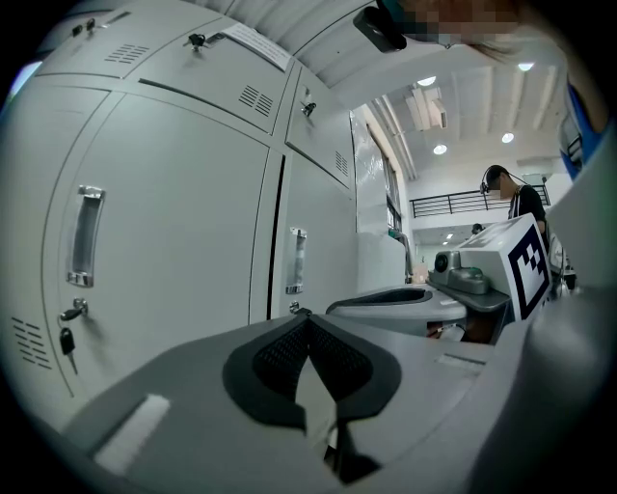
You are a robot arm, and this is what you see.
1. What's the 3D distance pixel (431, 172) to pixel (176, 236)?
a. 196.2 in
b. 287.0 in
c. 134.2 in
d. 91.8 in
b.
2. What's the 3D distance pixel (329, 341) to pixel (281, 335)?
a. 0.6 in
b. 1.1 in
b.
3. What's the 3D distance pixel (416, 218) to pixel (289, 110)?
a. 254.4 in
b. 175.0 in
a.
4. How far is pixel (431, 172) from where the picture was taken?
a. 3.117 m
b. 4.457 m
b.
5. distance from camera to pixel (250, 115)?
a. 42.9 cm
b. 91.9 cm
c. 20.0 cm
c.
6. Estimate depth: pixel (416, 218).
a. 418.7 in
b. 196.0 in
b.
